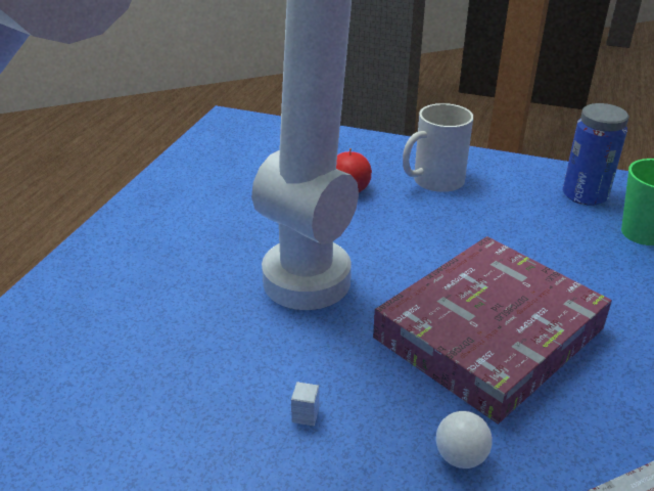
In this picture, how far from the camera is the box seen at (491,325)?
73.7 centimetres.
Quick one: depth of the jar seen at (595,153)?
95.4 centimetres.
From the camera, how far is the ball seen at (464,439)?
61.7 centimetres.
As seen in the photo, which lies farther from the camera: the mug seen at (440,147) or point (14,222)?
Point (14,222).
